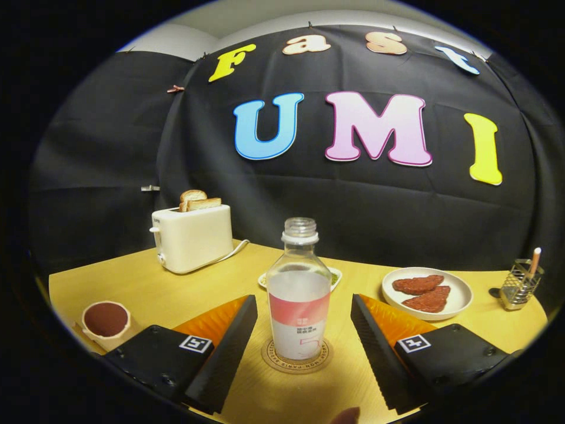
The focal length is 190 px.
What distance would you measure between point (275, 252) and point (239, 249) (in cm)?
13.4

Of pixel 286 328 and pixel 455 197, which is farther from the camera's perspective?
pixel 455 197

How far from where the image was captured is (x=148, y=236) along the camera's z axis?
940mm

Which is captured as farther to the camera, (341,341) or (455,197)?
(455,197)

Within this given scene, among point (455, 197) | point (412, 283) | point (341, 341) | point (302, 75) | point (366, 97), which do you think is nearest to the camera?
point (341, 341)

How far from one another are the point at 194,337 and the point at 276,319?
8.7 centimetres

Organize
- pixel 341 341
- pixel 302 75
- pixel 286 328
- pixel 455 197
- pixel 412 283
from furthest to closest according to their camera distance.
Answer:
pixel 302 75 > pixel 455 197 > pixel 412 283 > pixel 341 341 > pixel 286 328

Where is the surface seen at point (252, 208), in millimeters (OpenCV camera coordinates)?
(-119, -15, 749)

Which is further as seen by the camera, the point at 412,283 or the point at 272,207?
the point at 272,207

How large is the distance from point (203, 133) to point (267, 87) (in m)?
0.411

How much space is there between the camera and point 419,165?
449 millimetres

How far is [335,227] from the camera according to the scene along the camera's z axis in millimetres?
599

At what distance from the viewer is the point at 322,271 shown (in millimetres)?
135

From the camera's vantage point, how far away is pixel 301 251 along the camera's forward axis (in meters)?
0.140

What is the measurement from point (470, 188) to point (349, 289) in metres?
0.512

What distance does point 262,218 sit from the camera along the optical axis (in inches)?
28.77

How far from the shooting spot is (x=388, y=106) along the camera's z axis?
18.25 inches

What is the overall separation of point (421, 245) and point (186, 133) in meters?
1.251

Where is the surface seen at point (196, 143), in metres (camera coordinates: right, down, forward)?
(-0.462, -0.410, 0.884)

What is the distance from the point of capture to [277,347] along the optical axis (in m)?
0.153

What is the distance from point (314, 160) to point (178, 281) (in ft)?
1.865

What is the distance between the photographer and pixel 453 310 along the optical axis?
0.176 metres

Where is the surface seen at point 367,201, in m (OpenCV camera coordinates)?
(0.255, -0.038, 0.541)
